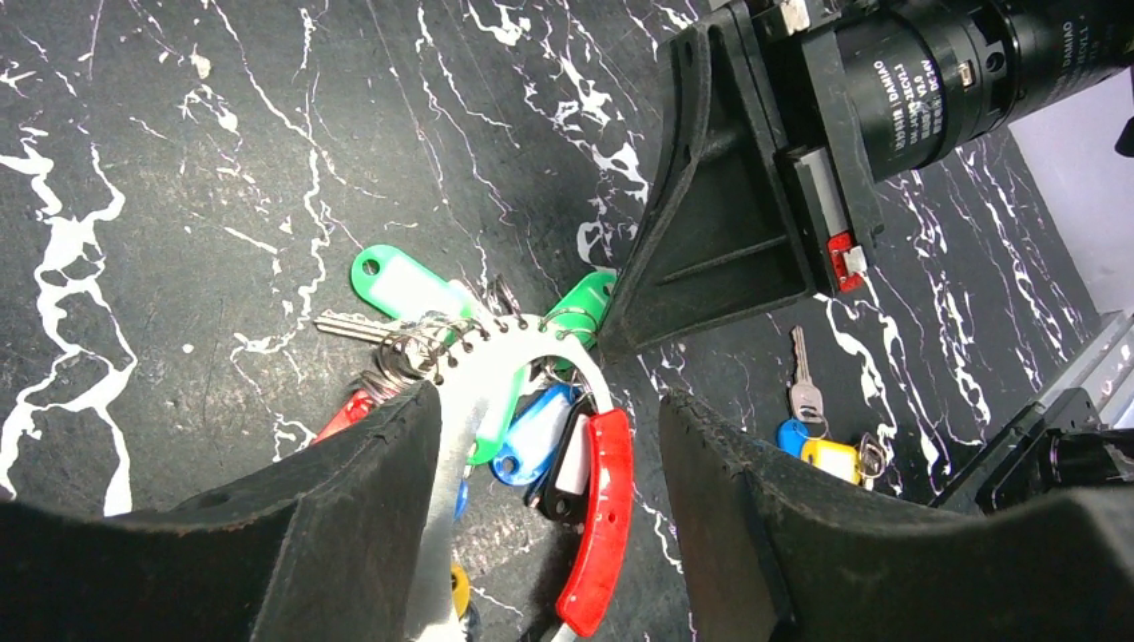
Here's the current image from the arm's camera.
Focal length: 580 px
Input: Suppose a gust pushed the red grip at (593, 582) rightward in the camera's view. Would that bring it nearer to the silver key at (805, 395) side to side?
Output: Yes.
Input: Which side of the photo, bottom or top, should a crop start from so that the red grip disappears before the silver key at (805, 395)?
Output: Bottom.
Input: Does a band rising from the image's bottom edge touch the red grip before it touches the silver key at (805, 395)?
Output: Yes.
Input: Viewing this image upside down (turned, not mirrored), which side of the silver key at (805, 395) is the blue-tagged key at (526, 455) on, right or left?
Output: Right.
